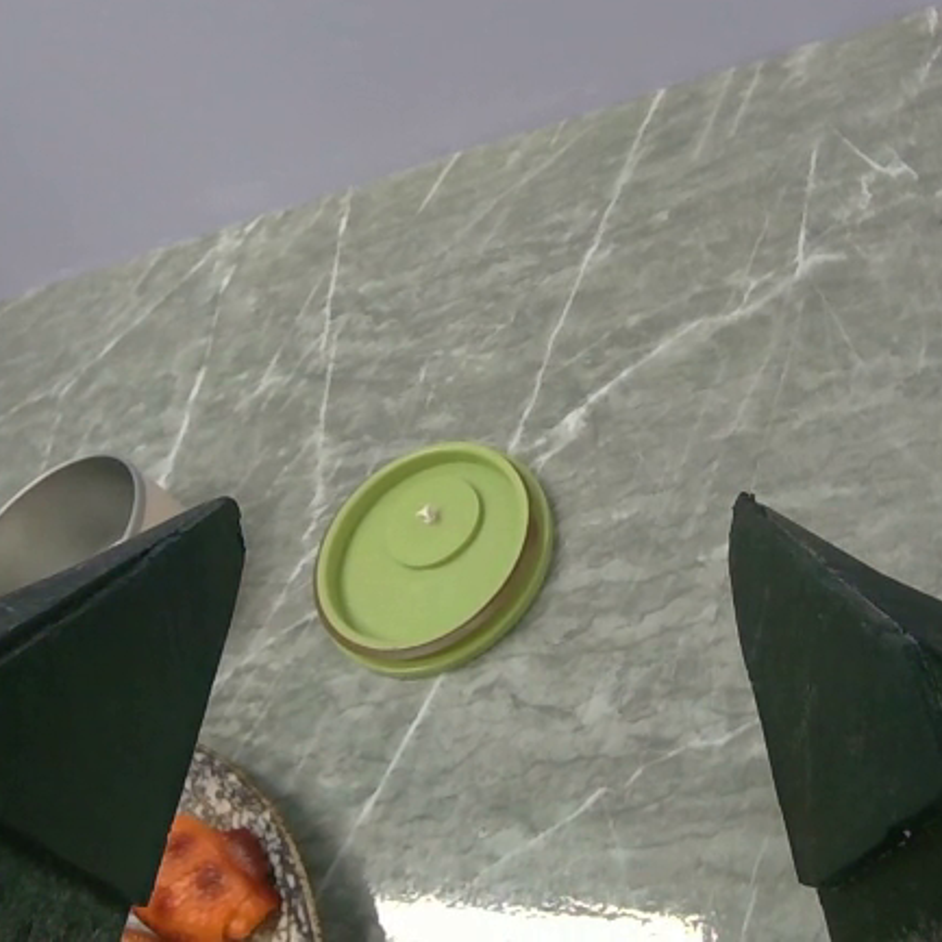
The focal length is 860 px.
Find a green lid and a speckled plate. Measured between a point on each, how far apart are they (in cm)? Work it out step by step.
Green lid: pixel (434, 562), depth ≈ 37.1 cm
Speckled plate: pixel (220, 795), depth ≈ 33.6 cm
Gap in the image plane ≈ 11.9 cm
Depth gap = 37.1 - 33.6 = 3.5 cm
Distance = sqrt(gap in the image plane^2 + depth gap^2) = sqrt(11.9^2 + 3.5^2) = 12.4 cm
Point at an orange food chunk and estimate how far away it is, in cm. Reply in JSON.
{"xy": [212, 897], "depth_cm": 29.8}
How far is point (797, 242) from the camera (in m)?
0.420
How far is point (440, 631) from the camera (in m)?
0.346
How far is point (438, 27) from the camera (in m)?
0.553
